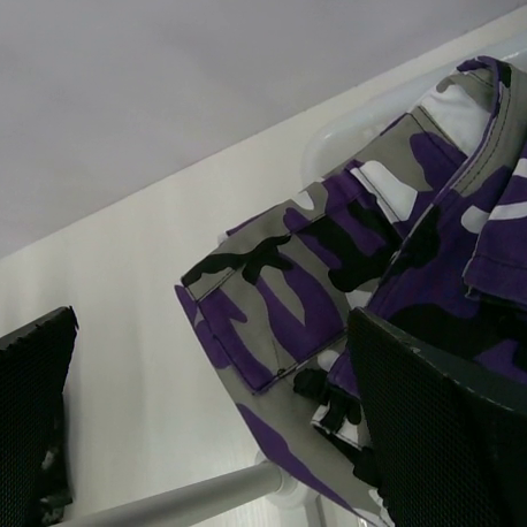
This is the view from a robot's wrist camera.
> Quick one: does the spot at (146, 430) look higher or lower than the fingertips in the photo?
Lower.
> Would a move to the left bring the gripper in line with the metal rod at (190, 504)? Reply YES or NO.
YES.
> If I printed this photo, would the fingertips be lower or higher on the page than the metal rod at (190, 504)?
Higher.
